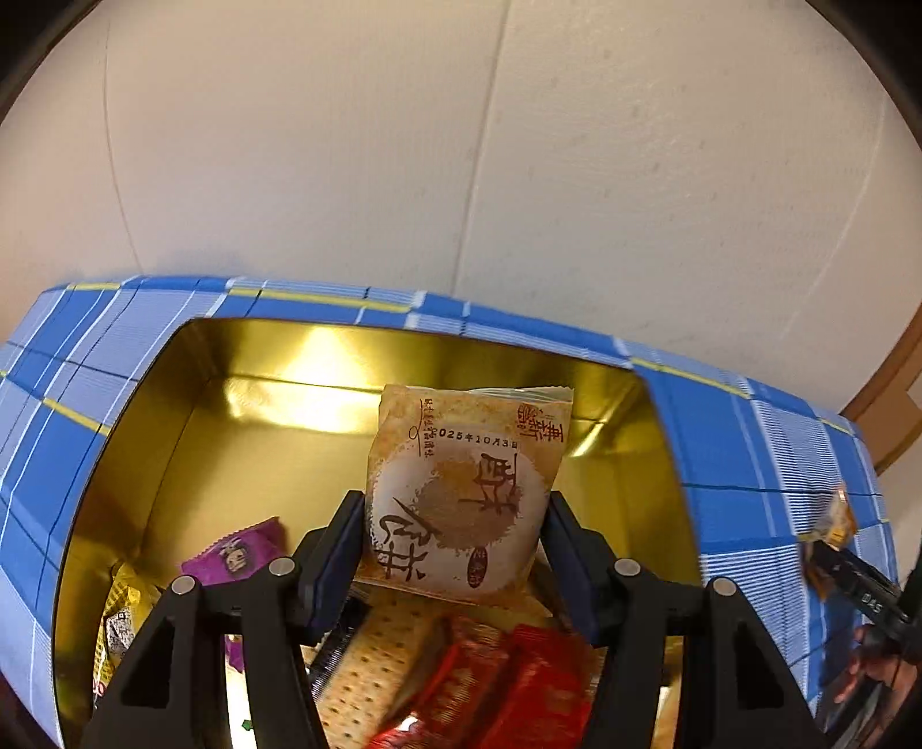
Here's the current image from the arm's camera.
- Determine whether the tan pastry packet at column 462, row 466 is wider than 100 millimeters. Reply YES or NO.
- NO
- How far is the tan pastry packet at column 462, row 466 from the purple packet at column 248, row 549? Reply in plain English.
- Approximately 101 millimeters.
